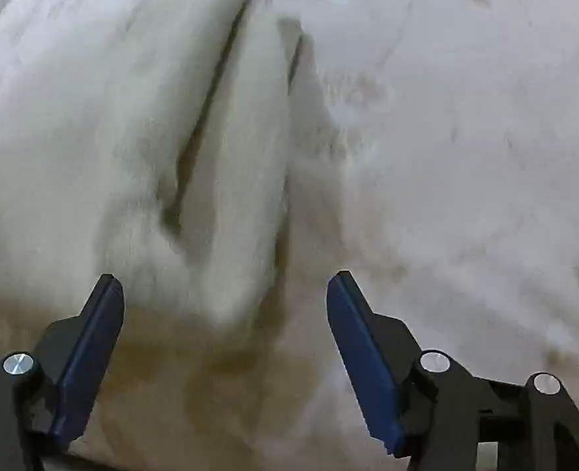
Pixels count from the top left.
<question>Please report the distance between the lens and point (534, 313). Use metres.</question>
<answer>0.151 metres</answer>
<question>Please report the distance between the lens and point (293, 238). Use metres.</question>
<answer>0.204 metres</answer>
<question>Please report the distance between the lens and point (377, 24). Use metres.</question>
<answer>0.244 metres</answer>
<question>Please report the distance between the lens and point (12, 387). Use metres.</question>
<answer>0.062 metres</answer>
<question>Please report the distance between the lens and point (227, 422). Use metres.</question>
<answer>0.186 metres</answer>
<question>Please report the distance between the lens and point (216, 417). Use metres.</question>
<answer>0.188 metres</answer>
